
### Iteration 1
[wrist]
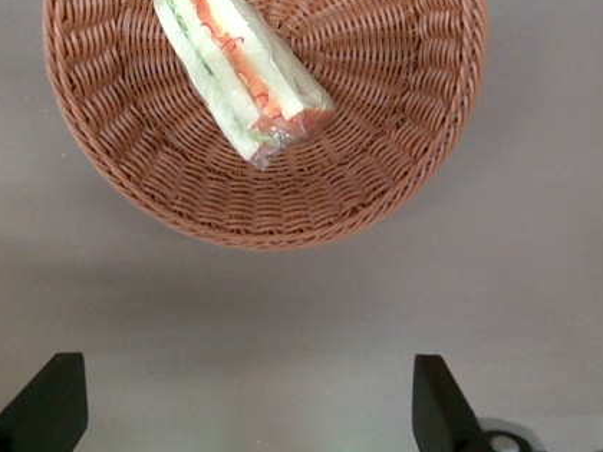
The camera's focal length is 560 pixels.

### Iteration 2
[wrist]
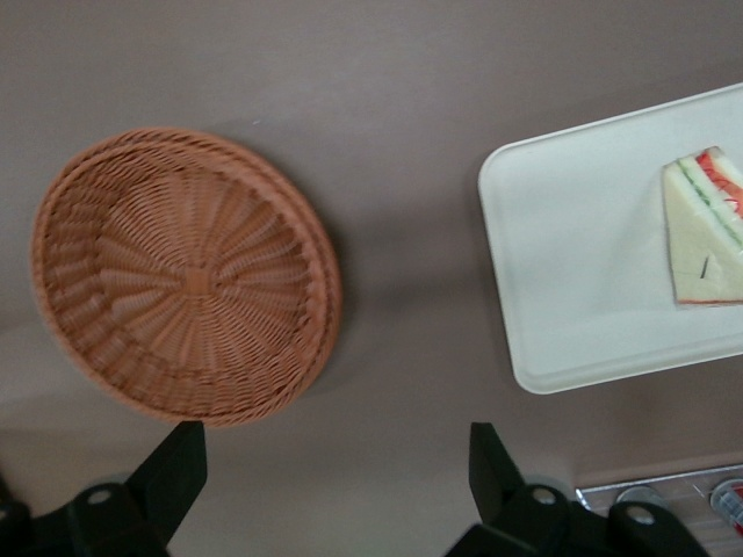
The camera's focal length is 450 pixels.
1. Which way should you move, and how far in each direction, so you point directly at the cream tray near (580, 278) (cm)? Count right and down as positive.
(+22.2, -0.9)
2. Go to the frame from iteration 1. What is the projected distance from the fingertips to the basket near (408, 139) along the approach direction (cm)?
26.0
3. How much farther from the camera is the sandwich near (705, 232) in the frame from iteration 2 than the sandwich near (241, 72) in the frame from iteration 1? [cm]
6.4
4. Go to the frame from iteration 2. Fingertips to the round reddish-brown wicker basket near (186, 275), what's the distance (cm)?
34.8
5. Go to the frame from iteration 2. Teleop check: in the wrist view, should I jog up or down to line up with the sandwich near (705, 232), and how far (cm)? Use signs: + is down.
-5.9
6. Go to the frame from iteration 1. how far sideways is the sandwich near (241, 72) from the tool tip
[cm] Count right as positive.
-1.8
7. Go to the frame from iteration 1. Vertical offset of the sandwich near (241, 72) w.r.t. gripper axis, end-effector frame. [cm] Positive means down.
-8.9
